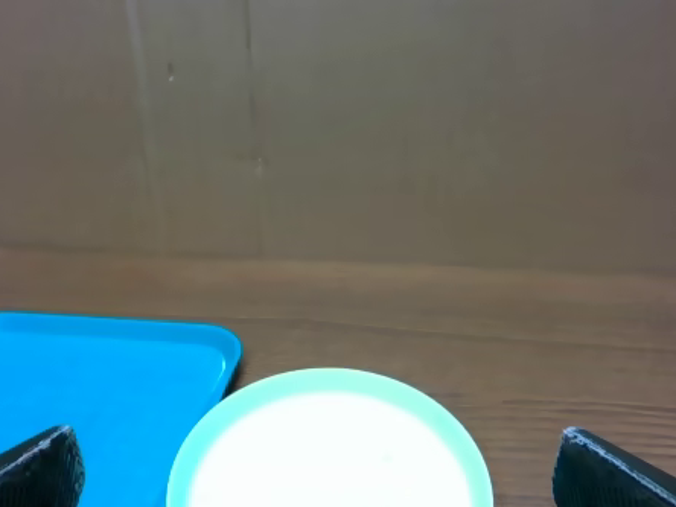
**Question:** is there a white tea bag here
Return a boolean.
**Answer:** false

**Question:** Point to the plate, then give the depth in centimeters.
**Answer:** column 331, row 455, 32.3cm

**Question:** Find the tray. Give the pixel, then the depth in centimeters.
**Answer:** column 0, row 398, 39.9cm

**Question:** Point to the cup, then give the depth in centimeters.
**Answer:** I can't see the cup here.

